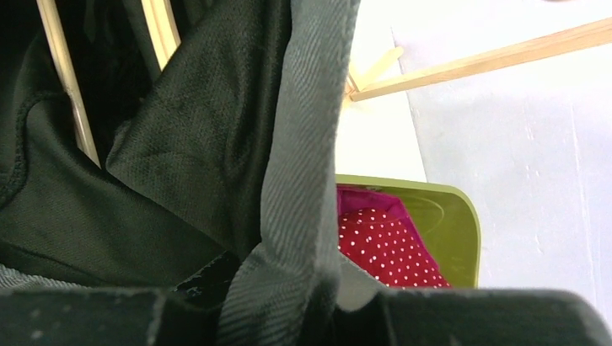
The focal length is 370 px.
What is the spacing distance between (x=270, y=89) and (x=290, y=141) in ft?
0.042

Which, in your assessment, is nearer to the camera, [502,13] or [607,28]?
[607,28]

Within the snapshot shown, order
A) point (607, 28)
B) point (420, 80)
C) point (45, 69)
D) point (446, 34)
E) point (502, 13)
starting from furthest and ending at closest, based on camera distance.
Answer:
point (446, 34) → point (502, 13) → point (420, 80) → point (607, 28) → point (45, 69)

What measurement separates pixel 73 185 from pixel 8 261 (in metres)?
0.033

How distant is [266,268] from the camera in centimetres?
6.6

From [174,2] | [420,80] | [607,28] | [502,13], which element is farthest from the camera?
[502,13]

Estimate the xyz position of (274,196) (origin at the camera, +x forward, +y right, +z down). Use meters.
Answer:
(0.068, -0.006, 0.004)

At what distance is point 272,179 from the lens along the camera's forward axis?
0.226ft

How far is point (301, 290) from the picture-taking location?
2.45 inches

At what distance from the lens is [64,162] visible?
11.7 cm

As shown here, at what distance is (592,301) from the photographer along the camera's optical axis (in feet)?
1.761

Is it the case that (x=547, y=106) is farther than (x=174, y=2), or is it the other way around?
(x=547, y=106)

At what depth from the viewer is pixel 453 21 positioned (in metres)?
0.543

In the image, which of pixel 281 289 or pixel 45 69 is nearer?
pixel 281 289

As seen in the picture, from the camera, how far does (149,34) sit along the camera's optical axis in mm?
101

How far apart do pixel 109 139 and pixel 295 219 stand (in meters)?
0.099

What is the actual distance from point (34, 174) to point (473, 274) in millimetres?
491

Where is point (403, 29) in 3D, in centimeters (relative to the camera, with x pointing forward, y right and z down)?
(60.8, 15.8, -23.5)

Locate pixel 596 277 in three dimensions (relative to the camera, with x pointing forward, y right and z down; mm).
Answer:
(522, 404, 146)

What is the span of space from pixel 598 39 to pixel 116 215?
37.4 cm

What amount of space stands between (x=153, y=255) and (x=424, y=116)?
1.955 ft

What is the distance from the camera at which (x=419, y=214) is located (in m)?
0.511

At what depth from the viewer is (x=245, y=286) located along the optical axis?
0.213 feet
